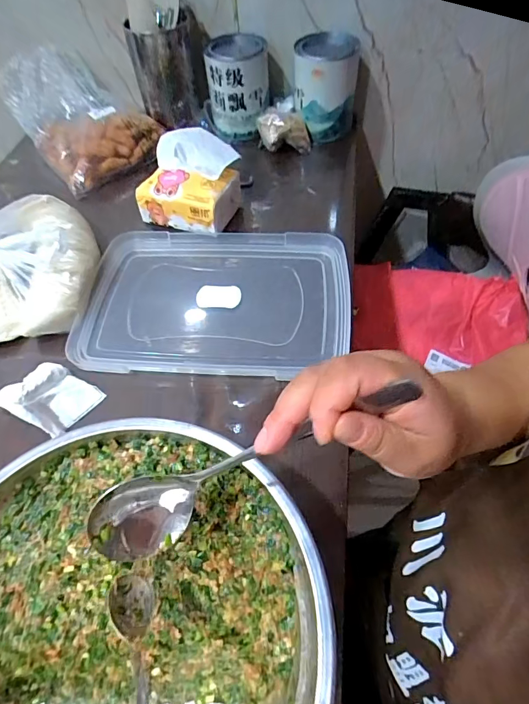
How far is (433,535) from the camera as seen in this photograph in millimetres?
274

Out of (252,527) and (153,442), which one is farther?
(153,442)

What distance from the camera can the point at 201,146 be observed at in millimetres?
551

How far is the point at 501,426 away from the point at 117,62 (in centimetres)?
88.1

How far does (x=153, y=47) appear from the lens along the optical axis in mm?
622

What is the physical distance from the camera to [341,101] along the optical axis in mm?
648

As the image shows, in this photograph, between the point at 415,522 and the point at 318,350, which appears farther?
the point at 318,350

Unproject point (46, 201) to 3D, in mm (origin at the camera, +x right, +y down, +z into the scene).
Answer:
(-286, -198, 545)

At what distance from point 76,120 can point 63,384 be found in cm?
50.9

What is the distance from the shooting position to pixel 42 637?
0.922 feet

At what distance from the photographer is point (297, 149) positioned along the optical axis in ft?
2.264

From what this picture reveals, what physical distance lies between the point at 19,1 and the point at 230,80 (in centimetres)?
44.2

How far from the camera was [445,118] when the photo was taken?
727mm

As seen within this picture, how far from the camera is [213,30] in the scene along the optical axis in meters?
0.735

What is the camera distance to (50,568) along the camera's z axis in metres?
0.286

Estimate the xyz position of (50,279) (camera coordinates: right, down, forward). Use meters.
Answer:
(-0.241, -0.082, 0.469)

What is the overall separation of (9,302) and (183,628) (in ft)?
1.258

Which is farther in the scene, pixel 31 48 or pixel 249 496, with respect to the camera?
pixel 31 48

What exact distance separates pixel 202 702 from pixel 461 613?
19.1cm

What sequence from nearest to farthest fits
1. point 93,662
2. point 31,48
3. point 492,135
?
point 93,662
point 31,48
point 492,135

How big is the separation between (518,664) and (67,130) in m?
0.831

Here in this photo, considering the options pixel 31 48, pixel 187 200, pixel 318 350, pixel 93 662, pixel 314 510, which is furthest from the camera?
pixel 31 48

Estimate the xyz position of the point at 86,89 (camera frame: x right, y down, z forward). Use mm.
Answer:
(-306, -451, 713)
